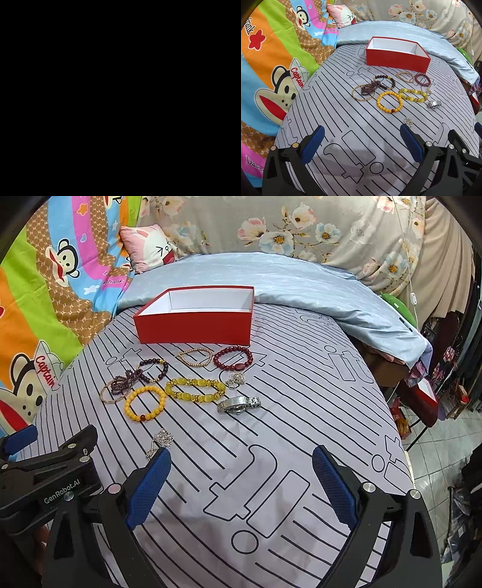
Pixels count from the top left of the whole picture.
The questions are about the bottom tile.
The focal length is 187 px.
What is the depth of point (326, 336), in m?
0.376
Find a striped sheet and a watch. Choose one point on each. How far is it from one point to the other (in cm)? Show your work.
Striped sheet: pixel (301, 407), depth: about 24.4 cm
Watch: pixel (238, 404), depth: about 22.6 cm
Offset across the image: about 8.5 cm
Depth offset = 24.4 - 22.6 = 1.8 cm
Straight-line distance = sqrt(offset across the image^2 + depth offset^2) = sqrt(8.5^2 + 1.8^2) = 8.7 cm
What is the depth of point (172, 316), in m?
0.291
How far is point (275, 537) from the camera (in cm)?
13.9
